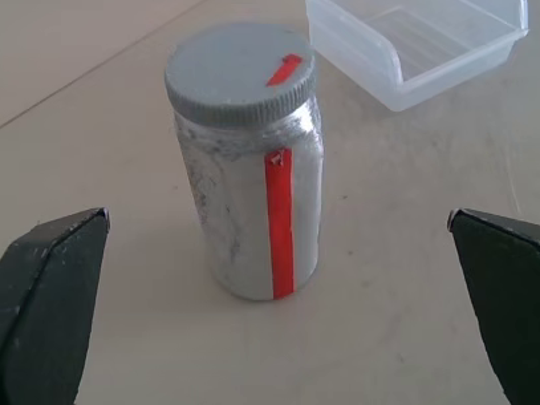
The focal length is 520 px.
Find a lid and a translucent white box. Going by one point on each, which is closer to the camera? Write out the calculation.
Lid: at (235, 75), depth ≈ 16.6 cm
Translucent white box: at (411, 17), depth ≈ 38.2 cm
Comparison: 16.6 < 38.2
Closer: lid
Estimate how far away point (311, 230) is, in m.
0.214
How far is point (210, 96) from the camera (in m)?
0.161
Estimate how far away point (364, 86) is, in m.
0.327
